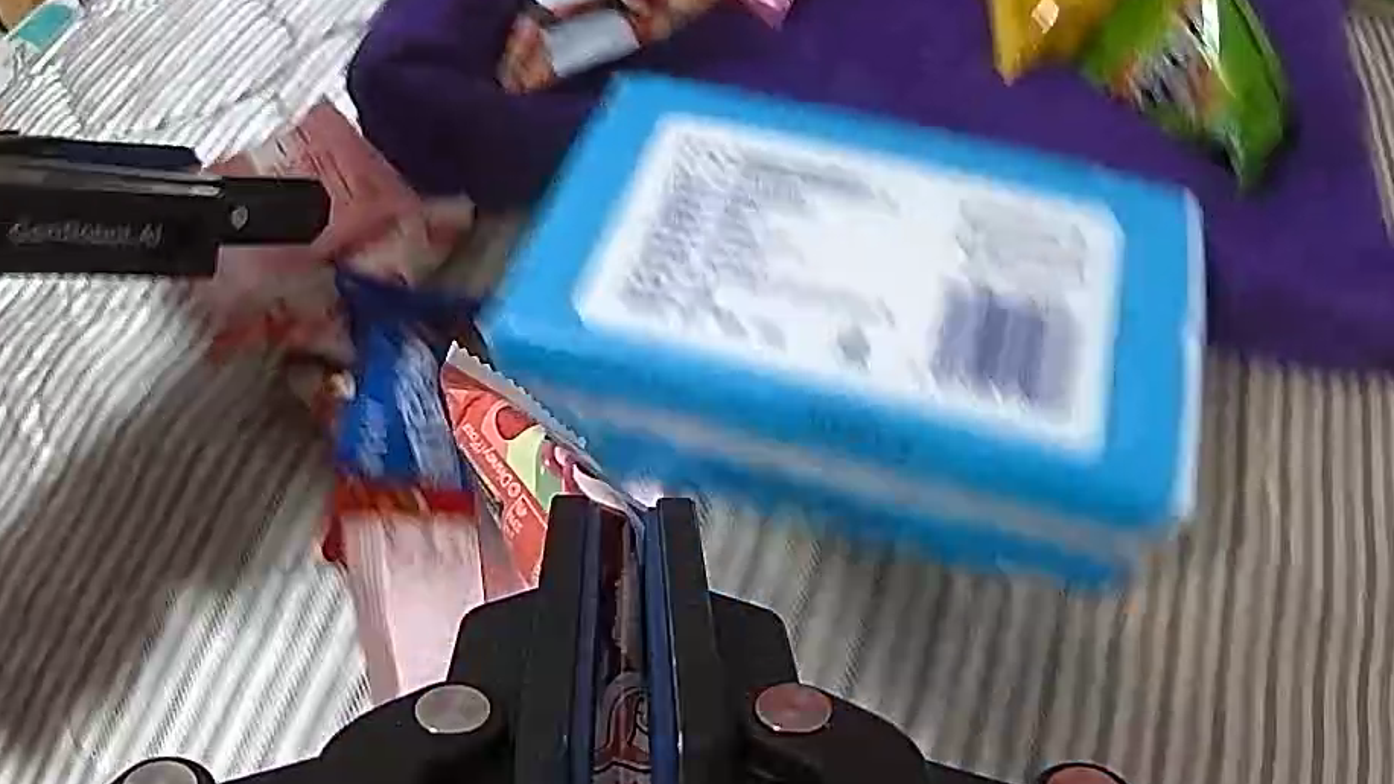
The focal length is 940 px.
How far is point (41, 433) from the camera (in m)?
0.266
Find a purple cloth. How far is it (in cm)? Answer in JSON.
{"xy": [1317, 283], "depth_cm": 20.6}
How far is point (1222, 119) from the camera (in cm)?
25.1
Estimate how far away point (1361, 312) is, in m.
0.201
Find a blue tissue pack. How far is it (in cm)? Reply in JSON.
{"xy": [945, 344], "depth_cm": 18.5}
